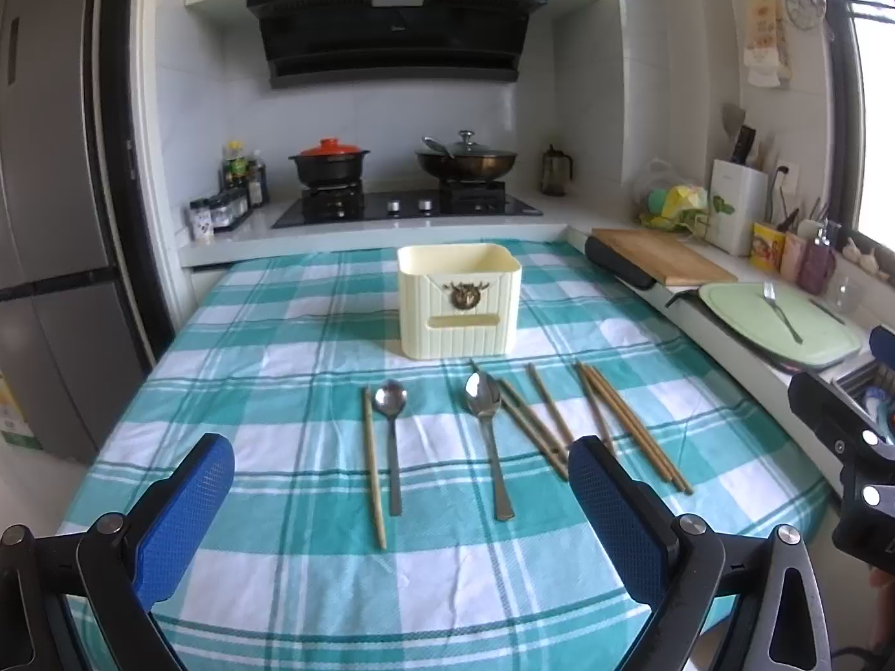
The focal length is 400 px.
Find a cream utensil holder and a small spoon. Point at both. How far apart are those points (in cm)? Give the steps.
Cream utensil holder: pixel (457, 294), depth ≈ 50.2 cm
Small spoon: pixel (483, 387), depth ≈ 45.7 cm
Offset in the image plane ≈ 11.4 cm
Depth offset = 50.2 − 45.7 = 4.5 cm
Straight-line distance = √(offset in the image plane² + depth offset²) = √(11.4² + 4.5²) = 12.3 cm
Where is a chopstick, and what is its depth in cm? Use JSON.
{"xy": [367, 402], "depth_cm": 46.8}
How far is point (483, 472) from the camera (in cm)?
36.7
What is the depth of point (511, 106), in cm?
133.2
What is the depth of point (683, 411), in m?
0.405
